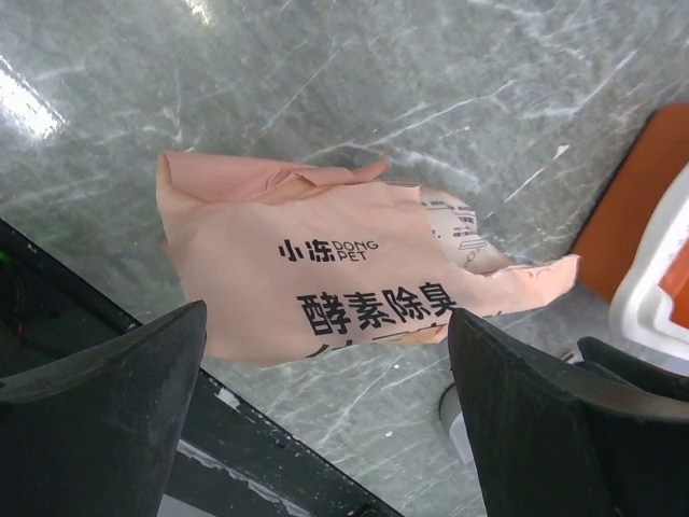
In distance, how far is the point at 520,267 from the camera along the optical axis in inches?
11.65

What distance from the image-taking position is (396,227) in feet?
0.86

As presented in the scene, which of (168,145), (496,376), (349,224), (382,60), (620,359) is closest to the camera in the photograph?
(496,376)

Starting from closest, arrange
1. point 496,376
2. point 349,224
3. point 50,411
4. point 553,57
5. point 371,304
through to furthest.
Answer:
point 50,411 → point 496,376 → point 371,304 → point 349,224 → point 553,57

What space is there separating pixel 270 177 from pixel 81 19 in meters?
0.15

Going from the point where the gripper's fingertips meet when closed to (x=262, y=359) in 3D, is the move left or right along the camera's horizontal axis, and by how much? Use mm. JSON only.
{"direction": "left", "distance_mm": 27}

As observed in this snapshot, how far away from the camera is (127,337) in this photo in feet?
0.35

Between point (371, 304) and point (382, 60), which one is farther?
point (382, 60)

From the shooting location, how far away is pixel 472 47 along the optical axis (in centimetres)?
35.3

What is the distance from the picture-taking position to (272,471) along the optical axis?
461 millimetres

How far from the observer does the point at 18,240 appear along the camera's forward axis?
27.2 centimetres

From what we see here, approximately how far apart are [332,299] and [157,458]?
0.10m

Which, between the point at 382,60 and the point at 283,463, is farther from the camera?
the point at 283,463

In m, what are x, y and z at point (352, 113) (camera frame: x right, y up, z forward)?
(0.007, 0.117, 0.332)

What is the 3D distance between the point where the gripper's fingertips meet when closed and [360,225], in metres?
0.10

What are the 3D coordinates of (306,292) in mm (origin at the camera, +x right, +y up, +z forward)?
(-17, -14, 193)

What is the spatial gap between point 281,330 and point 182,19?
0.696ft

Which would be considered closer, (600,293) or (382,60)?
(382,60)

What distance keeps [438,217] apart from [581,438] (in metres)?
0.24

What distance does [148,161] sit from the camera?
0.936ft

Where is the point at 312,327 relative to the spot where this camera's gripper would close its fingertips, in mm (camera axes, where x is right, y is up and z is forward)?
(-7, -11, 34)

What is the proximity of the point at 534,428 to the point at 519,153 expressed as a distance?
0.40 metres

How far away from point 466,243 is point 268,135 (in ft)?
0.54

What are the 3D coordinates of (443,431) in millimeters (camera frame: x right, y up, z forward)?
(136, -232, 572)

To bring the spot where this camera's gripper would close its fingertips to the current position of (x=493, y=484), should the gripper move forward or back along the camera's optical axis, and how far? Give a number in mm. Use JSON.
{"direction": "back", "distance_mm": 48}

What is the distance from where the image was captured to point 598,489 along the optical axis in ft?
0.21

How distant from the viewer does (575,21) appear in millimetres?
386
